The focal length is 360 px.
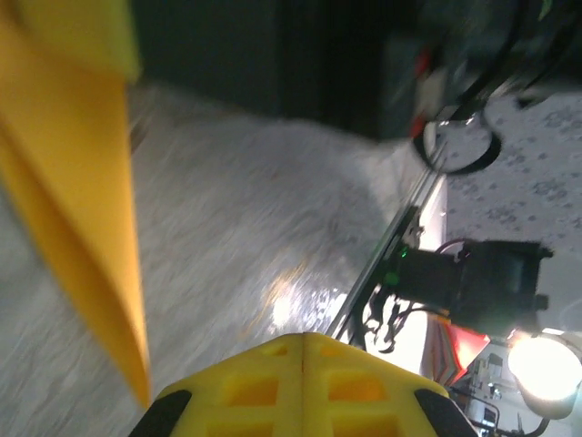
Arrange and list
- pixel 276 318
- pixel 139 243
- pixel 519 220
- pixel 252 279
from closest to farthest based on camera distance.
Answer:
pixel 139 243
pixel 252 279
pixel 276 318
pixel 519 220

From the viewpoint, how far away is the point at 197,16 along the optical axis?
0.077 meters

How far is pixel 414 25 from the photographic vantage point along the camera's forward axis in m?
0.070

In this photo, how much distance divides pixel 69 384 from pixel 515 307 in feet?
1.086

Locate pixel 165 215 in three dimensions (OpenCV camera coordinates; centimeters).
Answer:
(-5.1, -0.1, 14.2)

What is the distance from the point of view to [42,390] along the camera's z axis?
0.110 meters

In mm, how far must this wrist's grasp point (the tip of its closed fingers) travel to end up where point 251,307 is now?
109

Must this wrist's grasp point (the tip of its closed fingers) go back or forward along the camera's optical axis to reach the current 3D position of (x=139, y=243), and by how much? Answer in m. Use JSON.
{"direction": "forward", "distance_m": 0.040}

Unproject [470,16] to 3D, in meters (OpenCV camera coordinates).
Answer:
(0.037, -0.043, 0.076)

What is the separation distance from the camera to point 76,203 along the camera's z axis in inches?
4.31

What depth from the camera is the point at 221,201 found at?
167 millimetres

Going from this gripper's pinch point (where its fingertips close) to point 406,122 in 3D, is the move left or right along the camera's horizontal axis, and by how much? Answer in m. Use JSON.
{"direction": "right", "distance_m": 0.024}

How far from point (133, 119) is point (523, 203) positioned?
671 mm

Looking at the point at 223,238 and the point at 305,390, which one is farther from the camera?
the point at 223,238

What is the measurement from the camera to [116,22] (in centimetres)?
7.4

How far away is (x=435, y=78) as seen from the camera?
0.270ft

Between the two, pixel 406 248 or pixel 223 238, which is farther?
pixel 406 248

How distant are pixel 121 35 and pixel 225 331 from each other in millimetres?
144

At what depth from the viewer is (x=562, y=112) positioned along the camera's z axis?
515 millimetres

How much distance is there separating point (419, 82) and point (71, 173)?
0.331 feet

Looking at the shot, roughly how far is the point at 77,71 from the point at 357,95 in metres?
0.083

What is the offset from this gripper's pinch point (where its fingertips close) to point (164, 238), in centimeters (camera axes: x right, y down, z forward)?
(-5.4, -2.7, 4.9)

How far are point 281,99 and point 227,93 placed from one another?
1.4cm

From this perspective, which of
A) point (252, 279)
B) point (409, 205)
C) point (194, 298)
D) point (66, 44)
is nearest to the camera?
point (66, 44)

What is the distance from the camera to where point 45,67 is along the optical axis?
97mm

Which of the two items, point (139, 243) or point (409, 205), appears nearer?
point (139, 243)

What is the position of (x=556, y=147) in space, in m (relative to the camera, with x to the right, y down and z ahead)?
(0.403, -0.111, 0.543)
